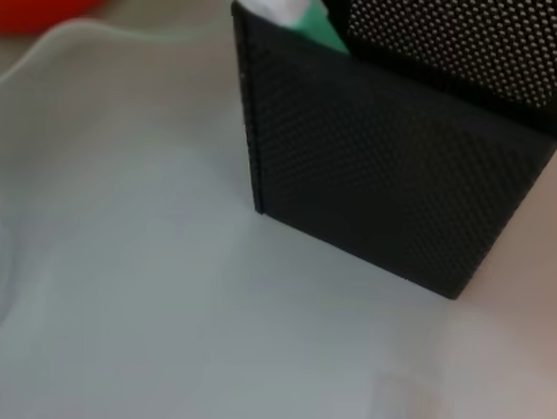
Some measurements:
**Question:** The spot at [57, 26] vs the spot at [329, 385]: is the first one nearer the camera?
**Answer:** No

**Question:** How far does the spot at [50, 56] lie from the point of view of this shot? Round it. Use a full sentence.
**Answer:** The spot at [50, 56] is at a depth of 30 cm.

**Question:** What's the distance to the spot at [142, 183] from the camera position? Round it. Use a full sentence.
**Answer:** From where the picture was taken, the spot at [142, 183] is about 28 cm away.

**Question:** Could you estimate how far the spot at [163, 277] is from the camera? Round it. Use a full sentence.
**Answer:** The spot at [163, 277] lies at roughly 26 cm from the camera.

